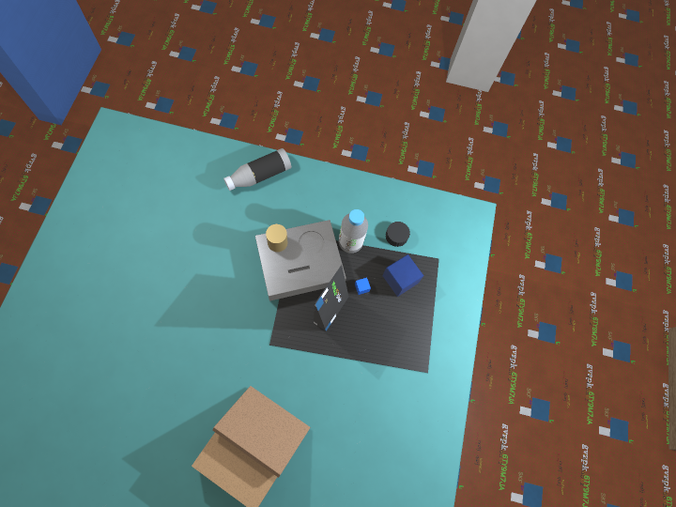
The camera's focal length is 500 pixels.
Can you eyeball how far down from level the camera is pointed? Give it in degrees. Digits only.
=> 69
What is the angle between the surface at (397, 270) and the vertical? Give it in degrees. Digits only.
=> 89
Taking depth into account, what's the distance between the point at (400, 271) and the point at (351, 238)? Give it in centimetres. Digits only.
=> 12.3
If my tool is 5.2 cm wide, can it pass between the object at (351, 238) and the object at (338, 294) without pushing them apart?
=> yes
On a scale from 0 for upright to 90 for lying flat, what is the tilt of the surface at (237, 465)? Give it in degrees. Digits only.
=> 90
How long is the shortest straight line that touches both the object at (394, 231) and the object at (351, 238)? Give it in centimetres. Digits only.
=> 5.1
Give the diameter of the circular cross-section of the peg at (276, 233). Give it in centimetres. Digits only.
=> 4.2
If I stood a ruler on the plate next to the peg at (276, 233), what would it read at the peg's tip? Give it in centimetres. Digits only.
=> 5.0
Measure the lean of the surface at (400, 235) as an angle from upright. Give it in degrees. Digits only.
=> 90
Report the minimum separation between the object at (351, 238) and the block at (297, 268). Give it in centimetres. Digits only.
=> 1.1
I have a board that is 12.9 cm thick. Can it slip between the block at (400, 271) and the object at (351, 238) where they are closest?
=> no
